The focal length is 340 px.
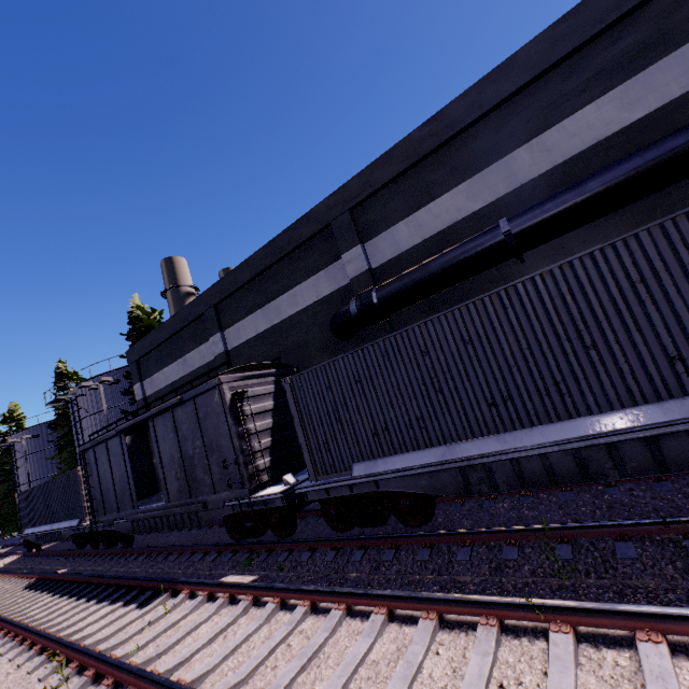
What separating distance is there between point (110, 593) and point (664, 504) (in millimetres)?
13146

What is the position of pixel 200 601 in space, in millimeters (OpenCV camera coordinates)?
(-3003, 5366, 7199)

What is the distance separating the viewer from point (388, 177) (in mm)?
12016

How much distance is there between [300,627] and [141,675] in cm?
227

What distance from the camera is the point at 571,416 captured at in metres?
5.42

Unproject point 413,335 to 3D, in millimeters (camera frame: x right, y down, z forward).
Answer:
(1390, -183, 6895)

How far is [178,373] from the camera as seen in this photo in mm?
20234

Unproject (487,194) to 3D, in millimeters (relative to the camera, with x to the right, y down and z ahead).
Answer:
(4335, -4564, 10469)

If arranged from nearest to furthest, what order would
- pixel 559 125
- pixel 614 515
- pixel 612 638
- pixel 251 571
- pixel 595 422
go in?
pixel 612 638
pixel 595 422
pixel 614 515
pixel 251 571
pixel 559 125

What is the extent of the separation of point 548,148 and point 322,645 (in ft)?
40.2

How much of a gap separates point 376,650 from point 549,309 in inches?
214

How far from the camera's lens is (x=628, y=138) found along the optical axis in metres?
8.59

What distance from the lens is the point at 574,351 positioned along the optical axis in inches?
212

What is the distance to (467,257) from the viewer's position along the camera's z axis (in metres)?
9.39

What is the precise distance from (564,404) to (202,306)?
56.2 ft

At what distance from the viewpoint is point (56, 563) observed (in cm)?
1734

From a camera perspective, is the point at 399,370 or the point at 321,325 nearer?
the point at 399,370

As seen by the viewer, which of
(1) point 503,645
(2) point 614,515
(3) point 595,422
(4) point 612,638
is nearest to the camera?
(4) point 612,638

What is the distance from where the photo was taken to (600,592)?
4219mm

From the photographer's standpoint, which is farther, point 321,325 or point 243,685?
point 321,325

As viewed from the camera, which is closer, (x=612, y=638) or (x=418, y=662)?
(x=612, y=638)

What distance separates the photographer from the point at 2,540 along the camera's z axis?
1809 inches

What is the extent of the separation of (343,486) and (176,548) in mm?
8115
